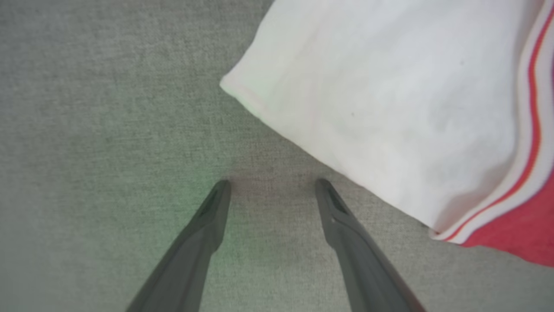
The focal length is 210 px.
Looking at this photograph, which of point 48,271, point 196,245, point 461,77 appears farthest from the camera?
point 48,271

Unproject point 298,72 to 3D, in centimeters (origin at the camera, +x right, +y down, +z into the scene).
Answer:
(1.1, -3.8, 10.1)

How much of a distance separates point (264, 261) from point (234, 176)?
0.06 metres

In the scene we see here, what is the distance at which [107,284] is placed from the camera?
14.0cm

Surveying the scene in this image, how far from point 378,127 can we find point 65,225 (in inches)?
7.62

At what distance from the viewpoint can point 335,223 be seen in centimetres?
8.0

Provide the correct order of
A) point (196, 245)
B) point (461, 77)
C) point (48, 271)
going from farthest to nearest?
point (48, 271), point (461, 77), point (196, 245)

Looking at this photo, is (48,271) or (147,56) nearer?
(147,56)

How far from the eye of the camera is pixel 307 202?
0.387 ft

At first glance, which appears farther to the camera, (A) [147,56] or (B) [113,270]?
(B) [113,270]

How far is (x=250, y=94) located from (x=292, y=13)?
0.136 ft

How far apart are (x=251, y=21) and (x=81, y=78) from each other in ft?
0.31

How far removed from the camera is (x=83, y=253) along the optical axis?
0.438 ft

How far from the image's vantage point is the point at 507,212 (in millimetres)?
114

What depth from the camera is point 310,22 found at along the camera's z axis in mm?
96

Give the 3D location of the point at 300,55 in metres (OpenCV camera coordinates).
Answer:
(0.012, -0.045, 0.099)

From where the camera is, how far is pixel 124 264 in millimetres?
135

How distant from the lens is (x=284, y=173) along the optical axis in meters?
0.11

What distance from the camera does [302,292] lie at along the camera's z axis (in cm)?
13.7

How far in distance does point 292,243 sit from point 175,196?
73mm

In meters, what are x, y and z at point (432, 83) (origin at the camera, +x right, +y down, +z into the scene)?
(0.075, -0.032, 0.099)

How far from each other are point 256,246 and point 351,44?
0.395 ft

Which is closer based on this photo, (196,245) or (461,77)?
(196,245)
